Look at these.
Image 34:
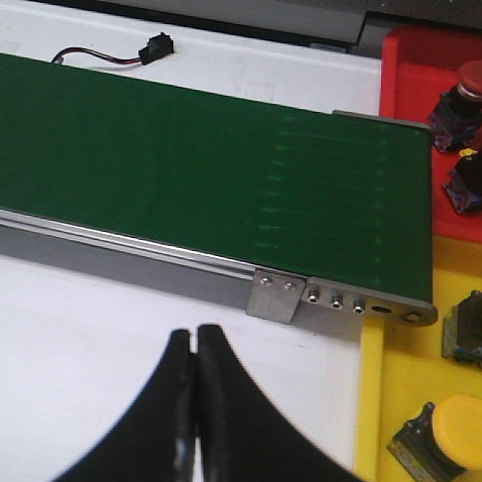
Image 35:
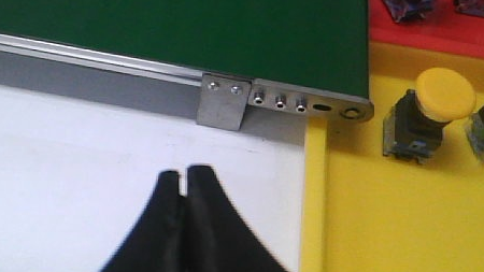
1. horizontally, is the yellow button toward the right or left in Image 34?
Right
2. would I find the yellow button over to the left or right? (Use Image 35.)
Right
